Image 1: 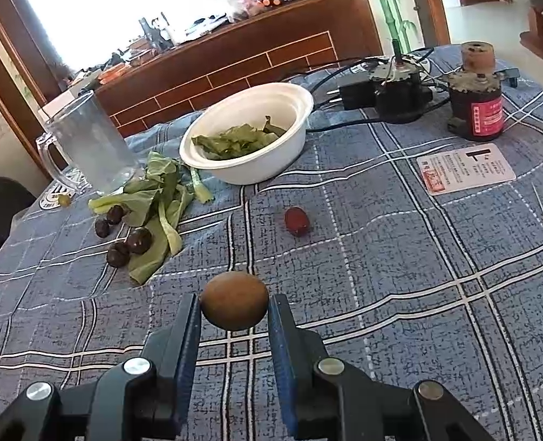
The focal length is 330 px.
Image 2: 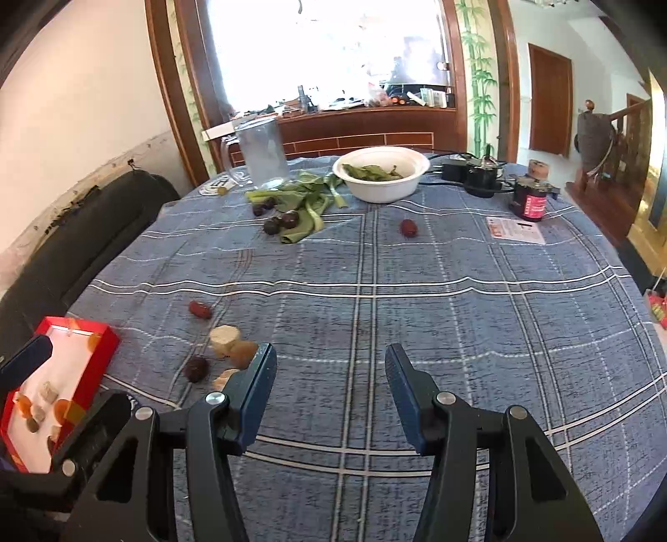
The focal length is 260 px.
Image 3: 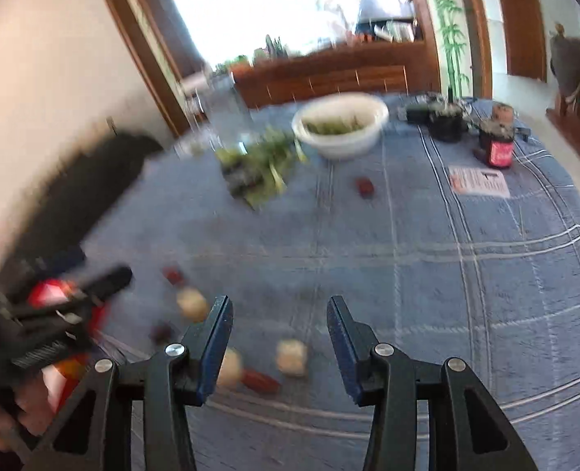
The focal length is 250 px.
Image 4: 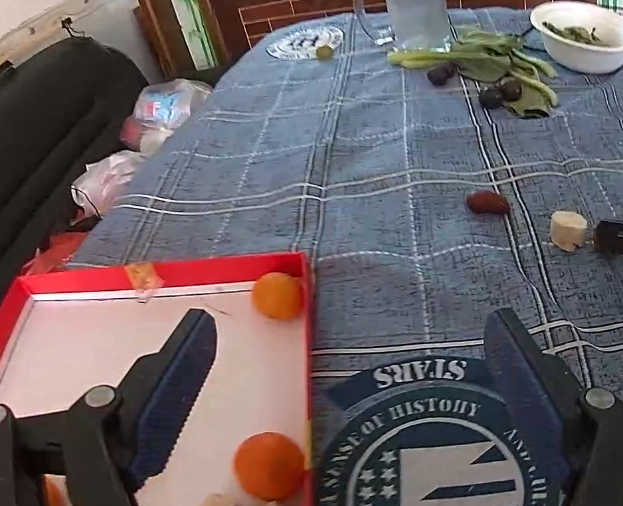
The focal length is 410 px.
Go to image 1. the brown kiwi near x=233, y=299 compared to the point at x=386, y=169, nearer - the brown kiwi near x=233, y=299
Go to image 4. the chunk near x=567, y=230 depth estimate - 22.5 cm
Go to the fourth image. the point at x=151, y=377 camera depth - 8.4 cm
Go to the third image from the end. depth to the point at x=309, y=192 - 40.8 cm
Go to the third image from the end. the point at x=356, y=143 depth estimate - 94.5 cm
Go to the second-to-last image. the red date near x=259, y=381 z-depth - 16.9 cm
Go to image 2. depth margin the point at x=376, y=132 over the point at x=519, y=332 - 72.3 cm
